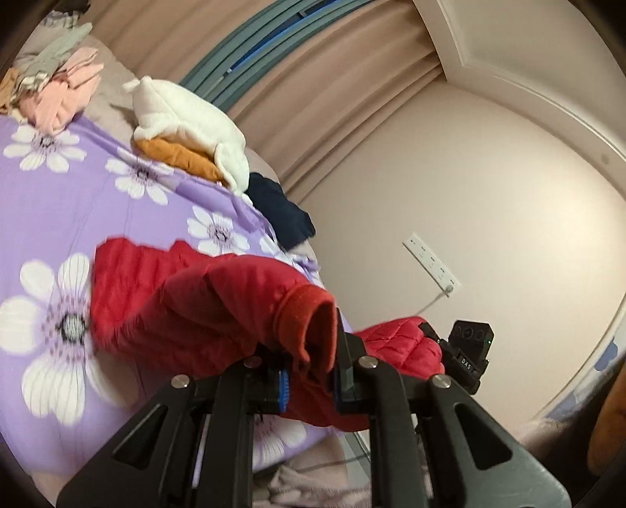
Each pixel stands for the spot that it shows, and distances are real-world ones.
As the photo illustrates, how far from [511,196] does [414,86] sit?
46.11 inches

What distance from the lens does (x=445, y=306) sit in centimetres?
121.2

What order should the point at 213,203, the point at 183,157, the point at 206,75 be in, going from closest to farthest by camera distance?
1. the point at 183,157
2. the point at 213,203
3. the point at 206,75

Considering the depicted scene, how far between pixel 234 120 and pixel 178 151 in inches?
31.90

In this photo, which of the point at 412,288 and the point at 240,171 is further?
the point at 412,288

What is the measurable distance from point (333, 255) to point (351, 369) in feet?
5.021

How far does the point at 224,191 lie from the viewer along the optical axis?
741 mm

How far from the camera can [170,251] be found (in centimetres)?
43.4

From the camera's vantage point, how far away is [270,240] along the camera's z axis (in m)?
0.899

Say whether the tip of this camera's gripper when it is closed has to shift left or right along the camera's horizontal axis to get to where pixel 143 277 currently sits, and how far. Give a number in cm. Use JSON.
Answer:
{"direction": "left", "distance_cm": 28.6}

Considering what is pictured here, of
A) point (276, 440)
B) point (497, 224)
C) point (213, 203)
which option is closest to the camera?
point (276, 440)

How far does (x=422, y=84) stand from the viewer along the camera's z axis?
1.510 metres

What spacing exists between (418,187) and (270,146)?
3.336ft

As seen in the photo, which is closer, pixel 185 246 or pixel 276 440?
pixel 276 440

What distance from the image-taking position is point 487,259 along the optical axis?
3.804 feet

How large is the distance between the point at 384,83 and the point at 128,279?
6.125 feet

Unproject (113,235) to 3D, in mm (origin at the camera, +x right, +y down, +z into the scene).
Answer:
(-392, -41, 356)

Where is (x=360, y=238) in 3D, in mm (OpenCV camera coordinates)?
(306, -115, 1560)

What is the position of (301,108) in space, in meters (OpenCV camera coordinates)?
(-0.072, -0.947, 1.342)

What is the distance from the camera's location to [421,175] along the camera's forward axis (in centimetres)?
148.7

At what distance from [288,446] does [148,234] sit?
528 millimetres

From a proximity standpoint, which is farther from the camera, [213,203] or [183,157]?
[213,203]

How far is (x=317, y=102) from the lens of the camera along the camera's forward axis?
135.2 centimetres

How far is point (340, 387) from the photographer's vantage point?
2.83 inches

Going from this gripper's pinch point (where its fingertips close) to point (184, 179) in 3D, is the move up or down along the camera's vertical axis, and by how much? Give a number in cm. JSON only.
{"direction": "up", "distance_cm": 26.6}

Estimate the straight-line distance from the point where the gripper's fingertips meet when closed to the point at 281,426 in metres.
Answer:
0.379

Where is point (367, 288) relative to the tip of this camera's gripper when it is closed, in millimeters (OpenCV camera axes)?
(334, 165, 1322)
